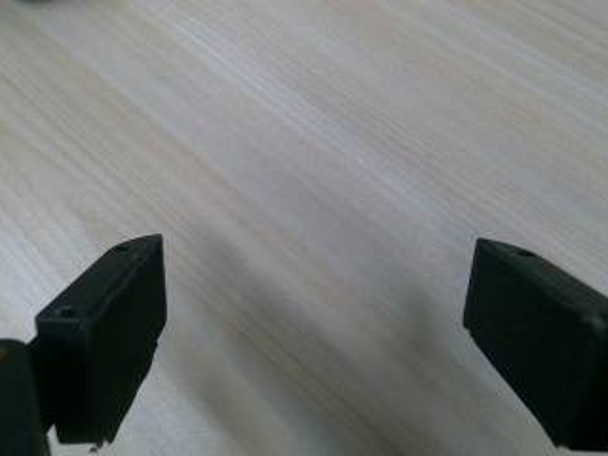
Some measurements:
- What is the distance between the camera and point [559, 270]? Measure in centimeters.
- 7.8cm
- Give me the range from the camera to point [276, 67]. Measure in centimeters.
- 14.3cm
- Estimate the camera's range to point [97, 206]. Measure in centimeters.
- 13.0cm
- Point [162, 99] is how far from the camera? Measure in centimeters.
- 14.0cm
